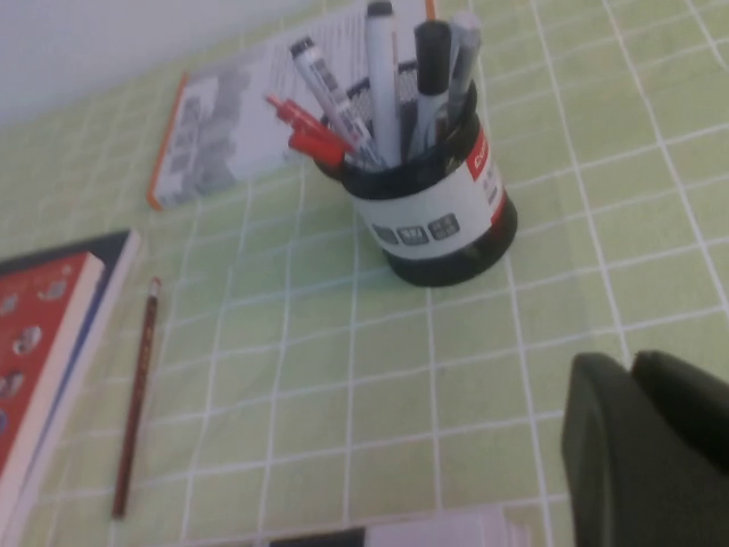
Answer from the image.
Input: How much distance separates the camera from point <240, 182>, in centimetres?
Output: That's 55.3 cm.
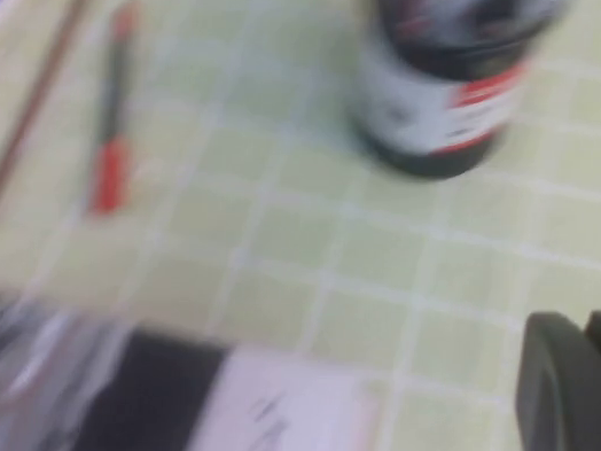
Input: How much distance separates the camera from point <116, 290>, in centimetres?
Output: That's 35.1 cm.
